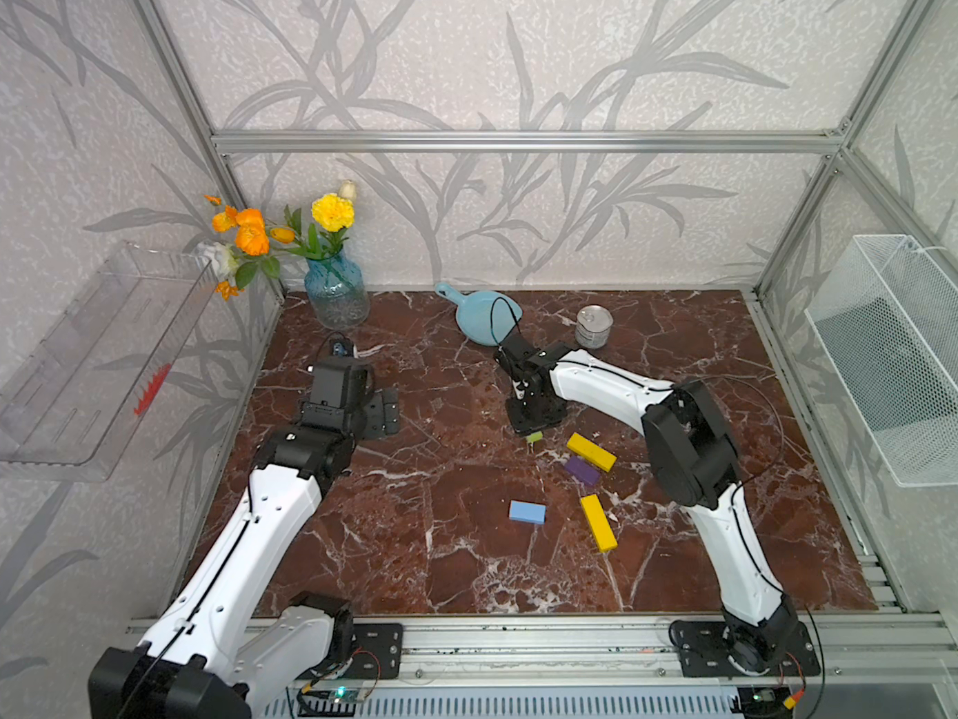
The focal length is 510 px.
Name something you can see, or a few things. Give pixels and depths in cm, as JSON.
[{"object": "blue glass vase", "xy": [337, 290], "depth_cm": 107.3}, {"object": "orange yellow flower bouquet", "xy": [257, 247], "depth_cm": 80.9}]
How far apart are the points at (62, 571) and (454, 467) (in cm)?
56.7
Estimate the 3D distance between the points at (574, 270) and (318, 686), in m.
0.945
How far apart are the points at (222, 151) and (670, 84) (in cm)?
83.9
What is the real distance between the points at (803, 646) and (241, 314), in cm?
119.5
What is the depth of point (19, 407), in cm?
60.1
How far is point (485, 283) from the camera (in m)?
1.255
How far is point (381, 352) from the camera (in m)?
1.115
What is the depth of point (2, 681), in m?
0.586
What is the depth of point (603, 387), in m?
0.658
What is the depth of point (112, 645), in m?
0.753
